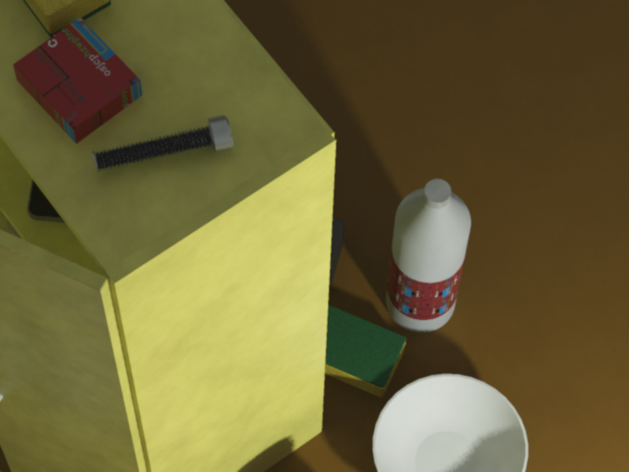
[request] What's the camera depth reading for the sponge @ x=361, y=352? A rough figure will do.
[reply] 2.4 m
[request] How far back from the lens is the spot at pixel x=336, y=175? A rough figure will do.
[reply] 2.5 m
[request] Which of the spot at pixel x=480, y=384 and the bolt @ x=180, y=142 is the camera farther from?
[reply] The spot at pixel x=480, y=384
